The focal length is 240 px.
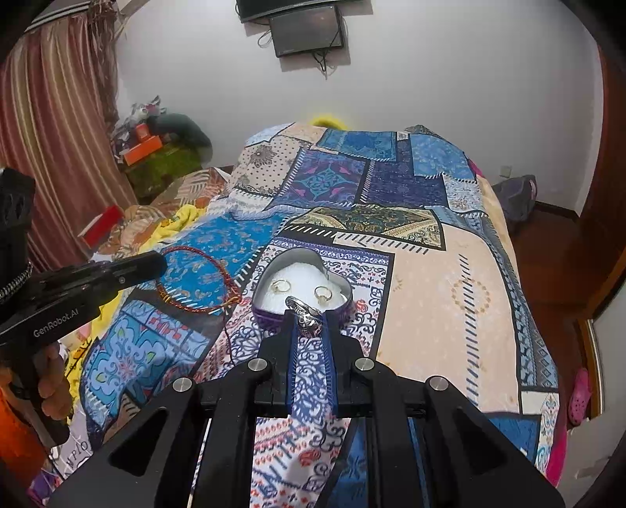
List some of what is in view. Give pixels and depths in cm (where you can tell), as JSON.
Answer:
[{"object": "red-and-gold braided cord bracelet", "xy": [198, 279]}, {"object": "silver ring", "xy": [306, 313]}, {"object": "heart-shaped purple jewelry box", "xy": [303, 287], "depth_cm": 25.6}, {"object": "patchwork bedspread", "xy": [450, 297], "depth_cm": 24.4}]

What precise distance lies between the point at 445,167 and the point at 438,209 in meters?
0.210

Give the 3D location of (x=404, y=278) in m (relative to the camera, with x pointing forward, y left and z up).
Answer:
(0.275, -0.120, -0.024)

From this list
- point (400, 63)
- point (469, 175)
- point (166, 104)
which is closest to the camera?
point (469, 175)

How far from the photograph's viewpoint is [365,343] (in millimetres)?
223

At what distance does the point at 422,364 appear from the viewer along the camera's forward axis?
0.633 ft

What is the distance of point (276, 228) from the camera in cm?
40.6

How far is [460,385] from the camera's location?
0.538 feet

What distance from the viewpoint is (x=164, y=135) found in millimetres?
1298

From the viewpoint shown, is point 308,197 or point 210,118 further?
point 210,118

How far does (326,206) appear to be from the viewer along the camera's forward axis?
1.581ft

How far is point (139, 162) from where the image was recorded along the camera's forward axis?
4.186ft

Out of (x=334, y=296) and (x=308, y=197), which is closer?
(x=334, y=296)

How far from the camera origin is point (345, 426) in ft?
0.511

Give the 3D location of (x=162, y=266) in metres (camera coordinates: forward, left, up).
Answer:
(0.155, 0.103, -0.006)

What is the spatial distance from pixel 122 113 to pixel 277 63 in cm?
149.1

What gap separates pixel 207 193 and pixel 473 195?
1.027 meters

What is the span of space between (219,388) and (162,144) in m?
1.747
